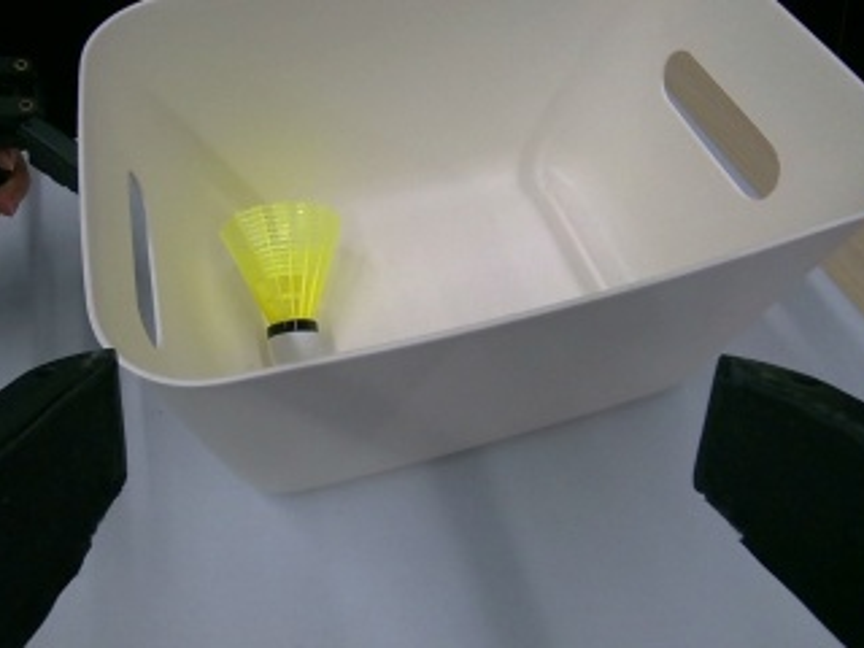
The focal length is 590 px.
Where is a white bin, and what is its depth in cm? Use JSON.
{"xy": [595, 166], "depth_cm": 33.7}
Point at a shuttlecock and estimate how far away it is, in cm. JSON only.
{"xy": [282, 236], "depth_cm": 30.6}
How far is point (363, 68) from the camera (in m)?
0.30
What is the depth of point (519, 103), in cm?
33.5
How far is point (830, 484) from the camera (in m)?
0.07
